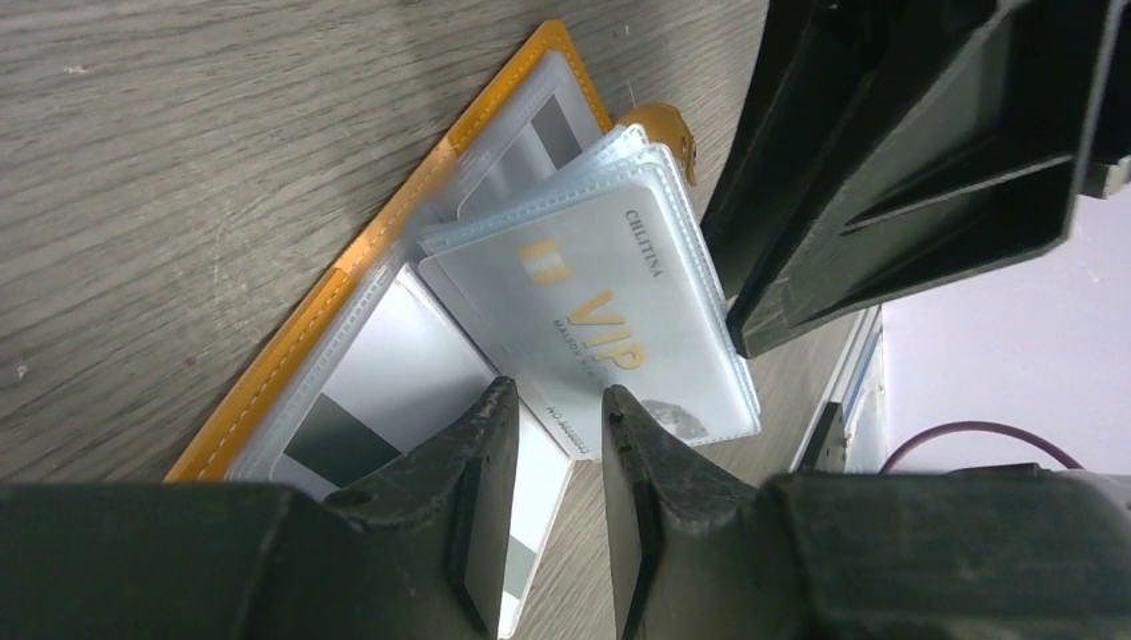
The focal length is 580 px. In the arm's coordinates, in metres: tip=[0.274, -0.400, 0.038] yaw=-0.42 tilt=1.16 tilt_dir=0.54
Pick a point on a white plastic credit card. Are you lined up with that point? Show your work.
White plastic credit card: pixel (540, 447)
Where the gripper would land, going straight down: (552, 392)
Gap right in the image ≈ 0.011 m (as if seen from straight overhead; perspective puts the point's pixel left of the landing spot)
Gap up in the image ≈ -0.018 m
Image right, in the arm's axes = (cos(yaw), sin(yaw)) = (cos(-0.42), sin(-0.42)) = (0.913, -0.408)
Image up, in the arm's axes = (-sin(yaw), cos(yaw)) = (0.408, 0.913)
Move = gap right · image right + gap up · image up = 0.011 · (0.913, -0.408) + (-0.018) · (0.408, 0.913) = (0.003, -0.021) m
New position = tip + move = (0.274, -0.400) + (0.003, -0.021) = (0.277, -0.421) m
Length of the move = √(0.003² + (-0.021)²) = 0.021 m
Lined up (within 0.02 m)? 0.021 ≥ 0.02, so no
